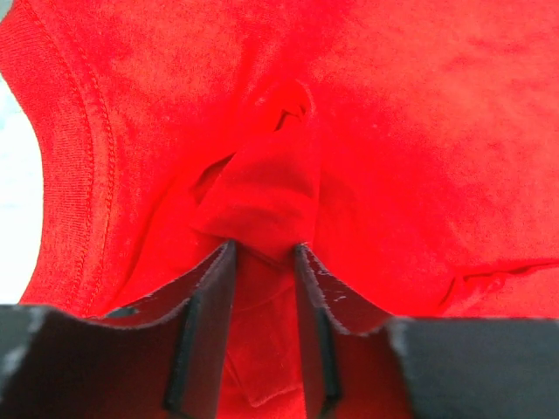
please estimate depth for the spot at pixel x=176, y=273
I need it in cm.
14.2 cm

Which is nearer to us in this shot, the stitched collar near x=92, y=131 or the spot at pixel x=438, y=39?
the stitched collar near x=92, y=131

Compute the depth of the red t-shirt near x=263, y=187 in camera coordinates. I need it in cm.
14.3 cm

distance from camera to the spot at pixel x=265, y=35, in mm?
144 mm

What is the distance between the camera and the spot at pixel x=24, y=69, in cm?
12.5 cm

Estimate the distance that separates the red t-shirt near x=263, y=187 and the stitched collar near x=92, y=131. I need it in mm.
71 mm

